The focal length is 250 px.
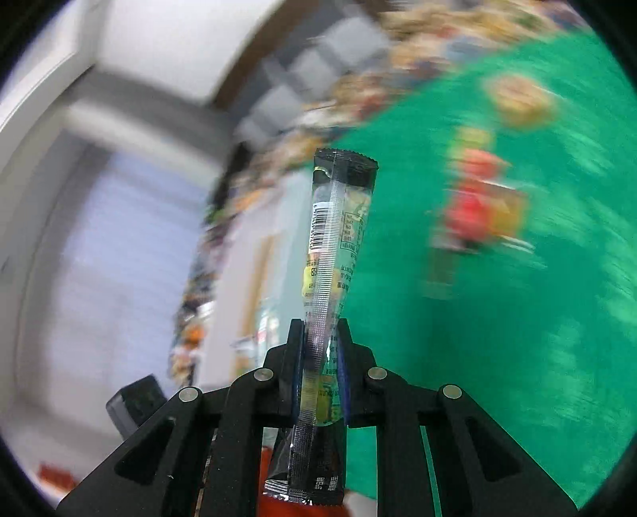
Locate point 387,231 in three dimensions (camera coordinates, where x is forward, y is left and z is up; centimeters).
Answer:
(34.9, -10.7, 4.7)

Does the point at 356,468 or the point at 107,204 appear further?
the point at 107,204

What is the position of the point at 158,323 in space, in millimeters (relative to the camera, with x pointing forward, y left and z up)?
(2160, 1654, -639)

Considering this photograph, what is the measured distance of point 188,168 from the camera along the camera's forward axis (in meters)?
1.66

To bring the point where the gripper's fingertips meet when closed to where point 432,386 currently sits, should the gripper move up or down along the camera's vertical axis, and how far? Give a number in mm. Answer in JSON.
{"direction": "down", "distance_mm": 94}

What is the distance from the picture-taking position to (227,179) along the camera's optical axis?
65.27 inches

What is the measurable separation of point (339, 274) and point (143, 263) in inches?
105.82

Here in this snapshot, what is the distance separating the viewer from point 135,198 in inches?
78.19

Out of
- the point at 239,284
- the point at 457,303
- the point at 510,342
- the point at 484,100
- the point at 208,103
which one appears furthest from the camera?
the point at 208,103

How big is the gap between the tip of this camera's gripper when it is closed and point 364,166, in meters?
0.10

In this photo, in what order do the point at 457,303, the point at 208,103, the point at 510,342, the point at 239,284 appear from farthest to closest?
1. the point at 208,103
2. the point at 239,284
3. the point at 457,303
4. the point at 510,342

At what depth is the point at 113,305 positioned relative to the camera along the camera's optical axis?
1877 mm

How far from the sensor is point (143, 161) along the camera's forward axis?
189.1cm

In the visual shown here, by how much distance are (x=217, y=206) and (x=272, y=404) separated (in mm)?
1784

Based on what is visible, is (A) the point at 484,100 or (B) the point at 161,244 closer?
(A) the point at 484,100

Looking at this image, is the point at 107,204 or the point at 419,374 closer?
the point at 419,374

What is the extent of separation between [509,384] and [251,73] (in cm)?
170.1

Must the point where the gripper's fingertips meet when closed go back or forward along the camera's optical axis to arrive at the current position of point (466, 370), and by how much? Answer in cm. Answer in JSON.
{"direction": "forward", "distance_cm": 6.5}

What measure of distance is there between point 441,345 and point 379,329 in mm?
91

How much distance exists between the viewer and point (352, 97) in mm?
788

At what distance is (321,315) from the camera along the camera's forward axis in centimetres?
11.5

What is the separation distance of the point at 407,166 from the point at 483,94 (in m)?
0.20

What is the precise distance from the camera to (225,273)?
646mm

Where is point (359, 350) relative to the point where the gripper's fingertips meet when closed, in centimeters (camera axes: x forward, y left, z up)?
(-2.9, -1.8, -0.1)

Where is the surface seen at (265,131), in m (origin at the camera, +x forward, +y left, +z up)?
(1.366, 0.314, 0.835)

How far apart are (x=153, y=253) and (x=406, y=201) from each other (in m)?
2.60

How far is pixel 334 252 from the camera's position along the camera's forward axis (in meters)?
0.12
